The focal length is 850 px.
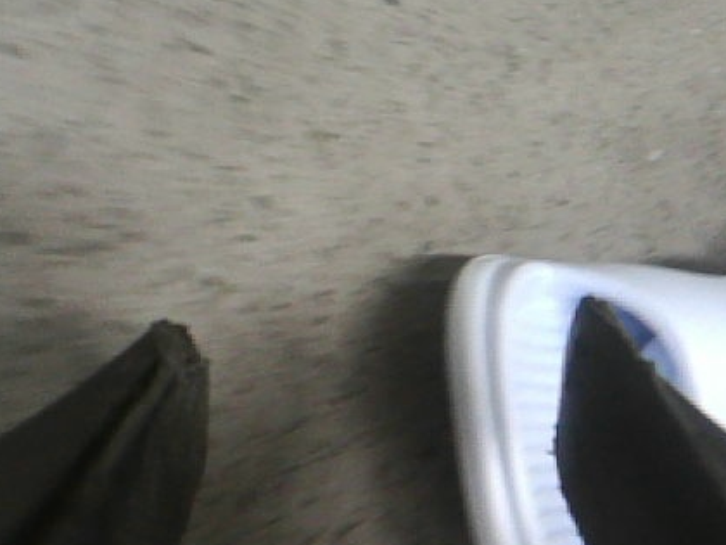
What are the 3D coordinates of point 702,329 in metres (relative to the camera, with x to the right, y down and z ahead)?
(0.073, 0.012, 0.181)

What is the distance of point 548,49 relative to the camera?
0.823 feet

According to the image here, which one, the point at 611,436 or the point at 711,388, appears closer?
the point at 611,436

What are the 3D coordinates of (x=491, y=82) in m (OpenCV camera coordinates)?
(0.036, -0.053, 0.232)

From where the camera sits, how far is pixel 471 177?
0.218m

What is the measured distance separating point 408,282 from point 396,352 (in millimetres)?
17

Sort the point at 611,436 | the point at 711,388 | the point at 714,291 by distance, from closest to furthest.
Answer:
the point at 611,436 → the point at 711,388 → the point at 714,291

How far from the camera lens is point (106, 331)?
0.155 m

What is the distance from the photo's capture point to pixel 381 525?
0.180 meters

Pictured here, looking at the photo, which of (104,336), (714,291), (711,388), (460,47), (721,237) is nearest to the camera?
(104,336)

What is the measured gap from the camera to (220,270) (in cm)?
17.0

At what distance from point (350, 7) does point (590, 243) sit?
0.315 ft

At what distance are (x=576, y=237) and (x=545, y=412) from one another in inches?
3.15

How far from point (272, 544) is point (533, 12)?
16.9 cm

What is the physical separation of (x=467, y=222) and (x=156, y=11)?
0.090 metres

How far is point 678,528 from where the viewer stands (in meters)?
0.087

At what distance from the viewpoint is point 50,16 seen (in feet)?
0.525

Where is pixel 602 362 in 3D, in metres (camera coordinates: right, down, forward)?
(0.031, 0.011, 0.109)

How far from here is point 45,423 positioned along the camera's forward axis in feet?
0.288

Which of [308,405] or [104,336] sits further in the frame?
[308,405]

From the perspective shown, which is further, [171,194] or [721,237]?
[721,237]

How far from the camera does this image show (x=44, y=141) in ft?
0.507

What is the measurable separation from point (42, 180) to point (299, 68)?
6.5 cm
